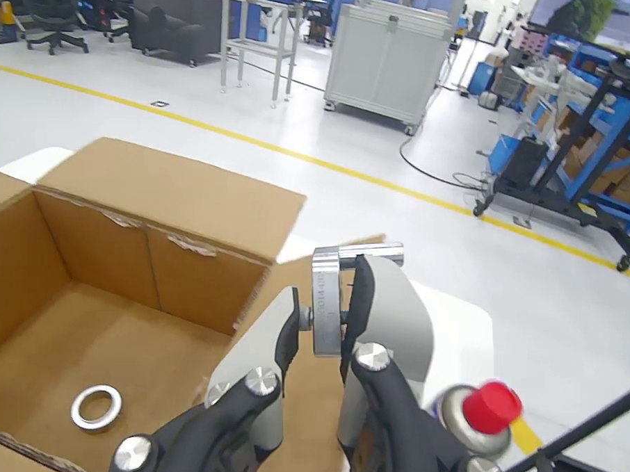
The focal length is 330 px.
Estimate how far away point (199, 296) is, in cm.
40.8
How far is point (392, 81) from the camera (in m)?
2.718
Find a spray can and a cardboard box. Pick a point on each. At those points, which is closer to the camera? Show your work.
Spray can: at (480, 417), depth ≈ 24.3 cm
Cardboard box: at (122, 272), depth ≈ 43.0 cm
Comparison: 24.3 < 43.0
Answer: spray can
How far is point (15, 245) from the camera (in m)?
0.373
